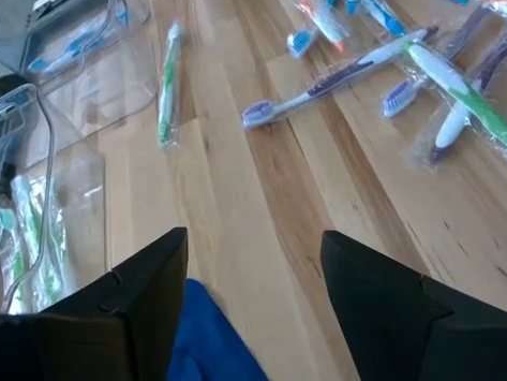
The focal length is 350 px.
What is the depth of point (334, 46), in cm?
34.1
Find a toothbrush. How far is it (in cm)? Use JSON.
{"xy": [263, 113], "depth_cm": 33.0}
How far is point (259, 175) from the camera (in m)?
0.308
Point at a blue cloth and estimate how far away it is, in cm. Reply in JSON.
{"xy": [213, 357], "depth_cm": 24.8}
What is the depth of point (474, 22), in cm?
28.4
